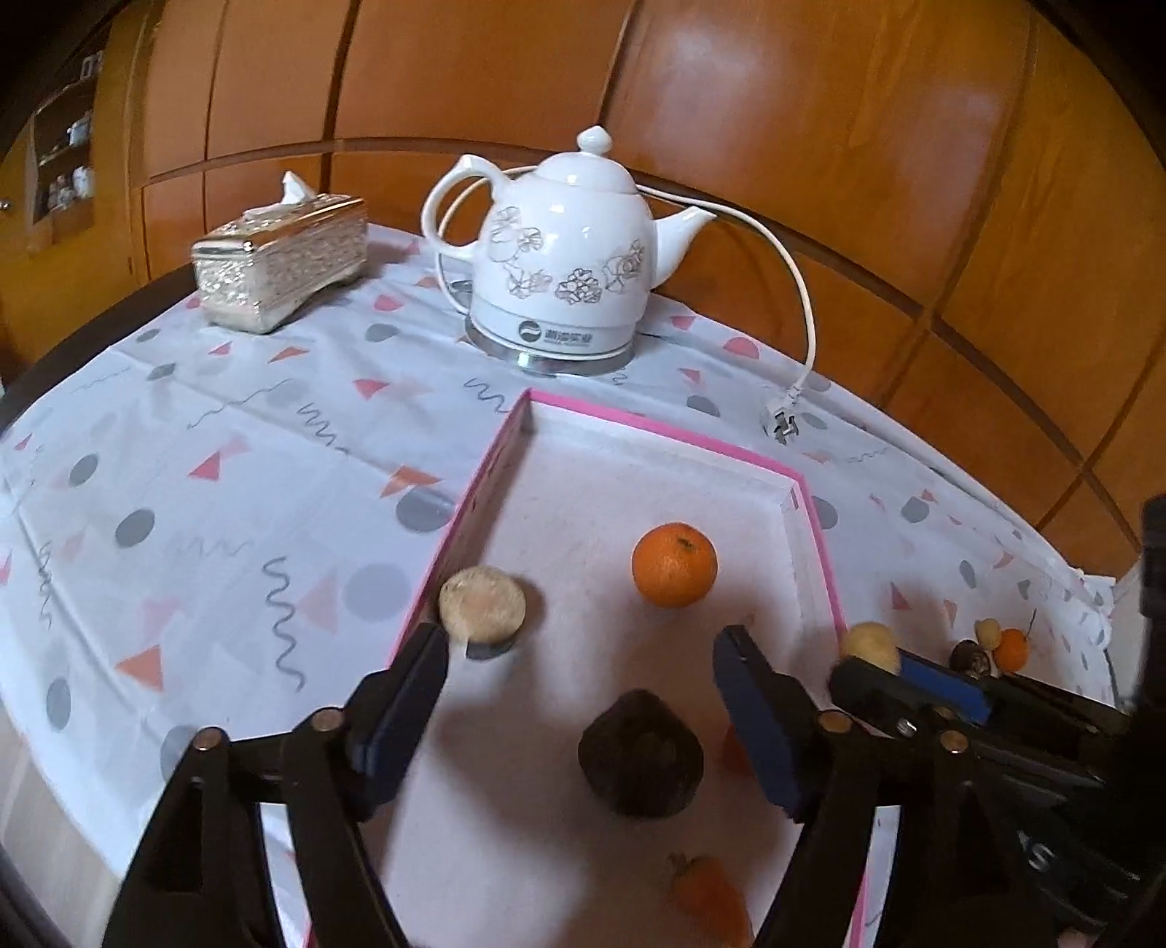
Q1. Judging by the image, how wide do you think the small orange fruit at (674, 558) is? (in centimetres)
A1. about 3.9cm

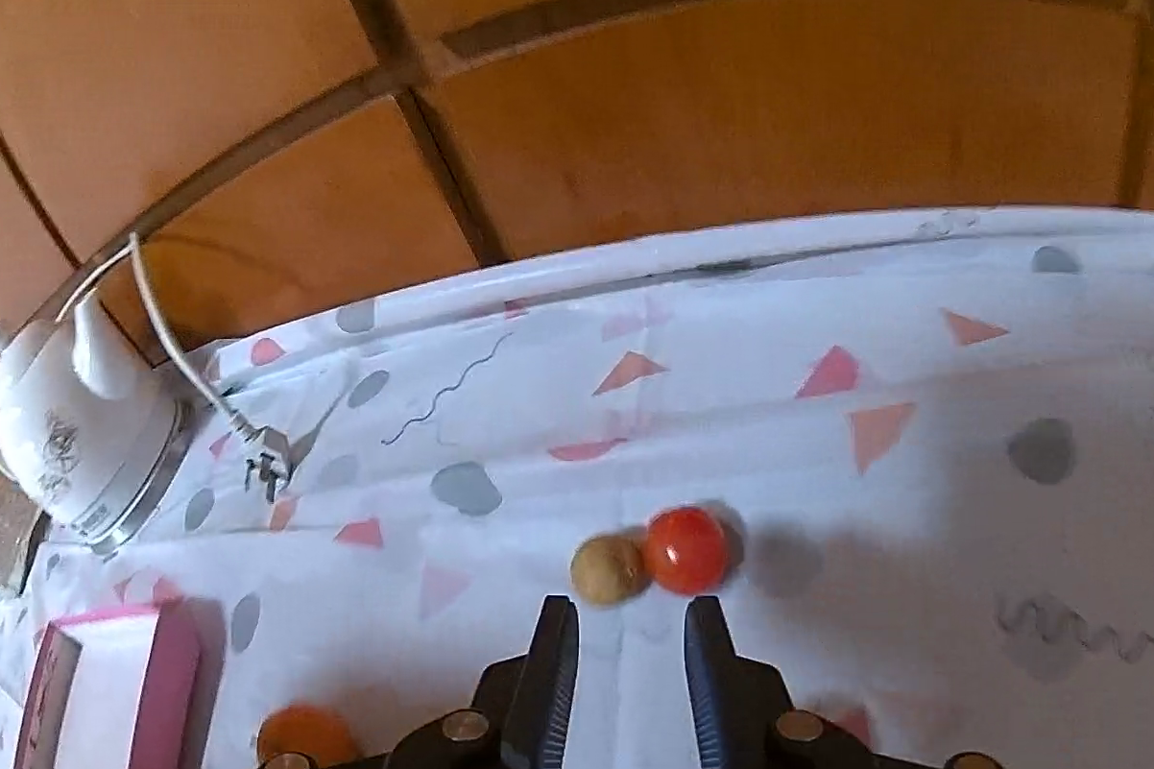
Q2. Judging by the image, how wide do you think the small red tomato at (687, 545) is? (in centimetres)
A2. about 2.8cm

